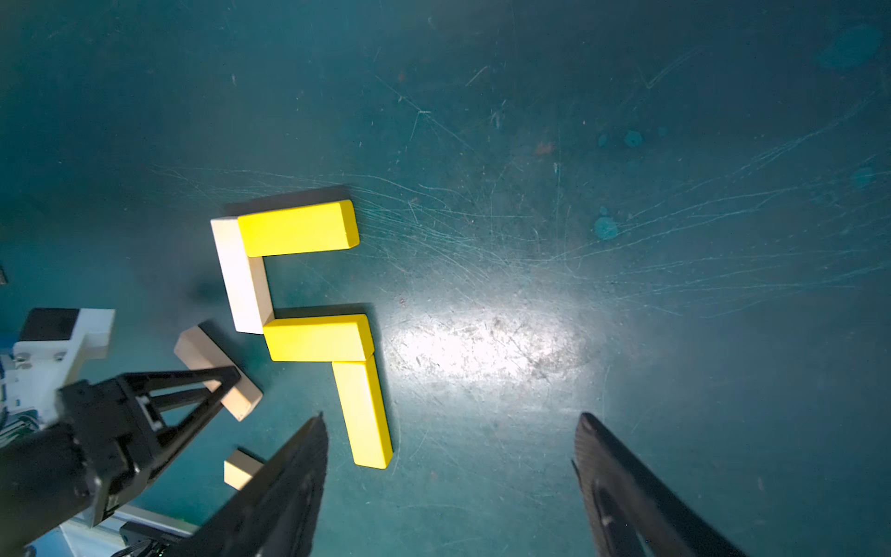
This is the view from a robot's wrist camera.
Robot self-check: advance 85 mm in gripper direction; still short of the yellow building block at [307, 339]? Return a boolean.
true
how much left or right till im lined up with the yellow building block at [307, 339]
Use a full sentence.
The arm's lateral step to align the jaws with the yellow building block at [307, 339] is 104 mm to the left.
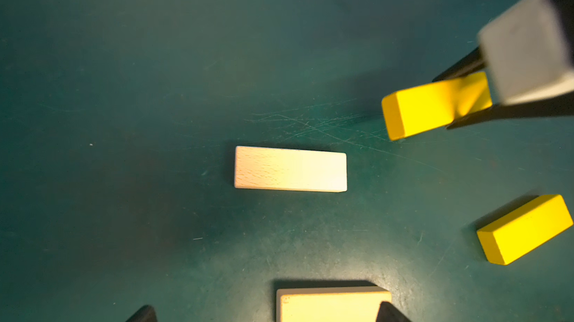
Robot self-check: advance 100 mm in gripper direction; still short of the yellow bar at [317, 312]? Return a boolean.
false
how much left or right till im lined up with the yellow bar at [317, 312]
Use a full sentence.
The arm's lateral step to align the jaws with the yellow bar at [317, 312] is 35 mm to the right.
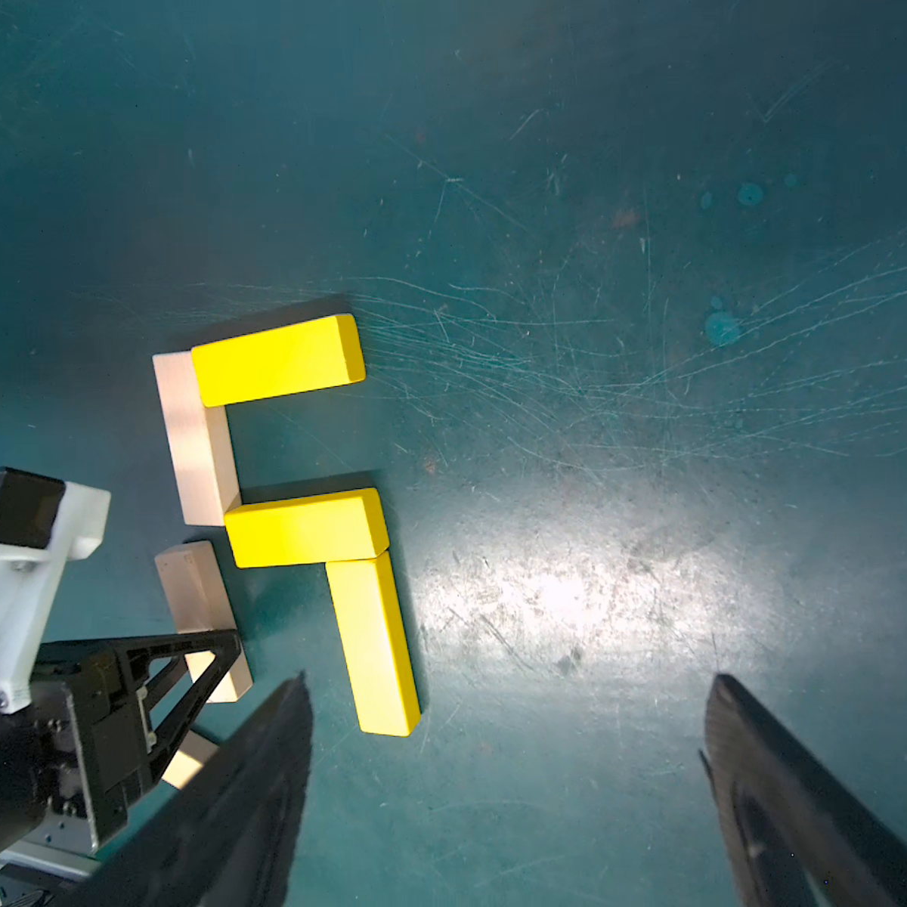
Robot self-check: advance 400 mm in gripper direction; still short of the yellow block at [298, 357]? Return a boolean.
false
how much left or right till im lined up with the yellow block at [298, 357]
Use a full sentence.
The arm's lateral step to align the jaws with the yellow block at [298, 357] is 93 mm to the left.
